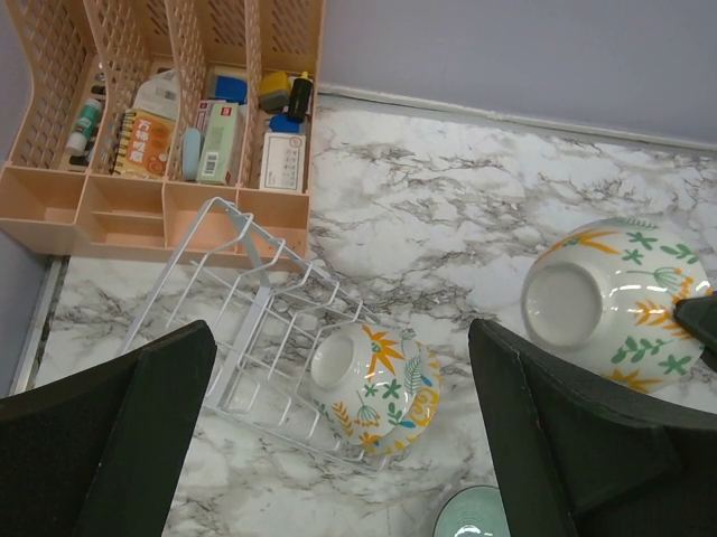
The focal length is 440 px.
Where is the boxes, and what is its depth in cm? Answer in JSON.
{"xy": [219, 139], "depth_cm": 52.9}
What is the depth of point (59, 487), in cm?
7.6
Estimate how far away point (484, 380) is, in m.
0.132
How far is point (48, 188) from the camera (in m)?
0.495
